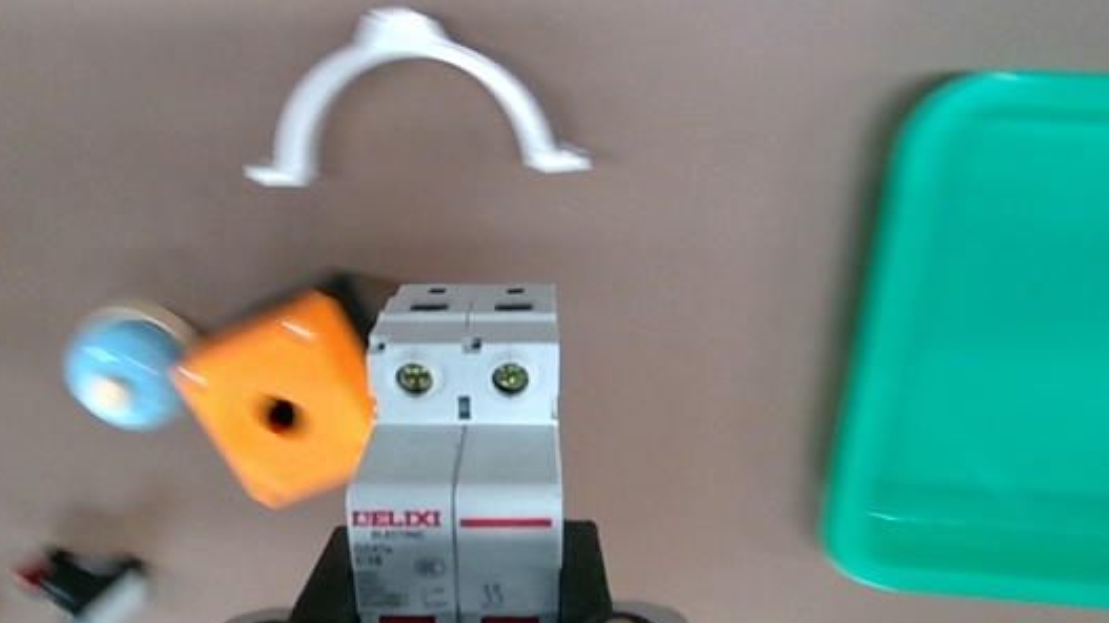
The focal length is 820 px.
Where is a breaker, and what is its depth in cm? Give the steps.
Pixel: (457, 485)
Endpoints: (348, 509), (560, 509)
Size in pixels = 560 - 348 = 212 px
True size: about 3.5 cm
Distance from the camera = focal length * true size / size in pixels = 820 * 3.5 / 212 = 13.5 cm
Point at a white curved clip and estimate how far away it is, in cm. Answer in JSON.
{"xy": [392, 34], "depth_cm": 35.3}
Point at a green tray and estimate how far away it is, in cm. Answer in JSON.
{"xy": [1009, 466], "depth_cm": 41.7}
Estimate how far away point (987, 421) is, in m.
0.409
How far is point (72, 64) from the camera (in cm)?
38.5
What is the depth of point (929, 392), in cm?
40.7
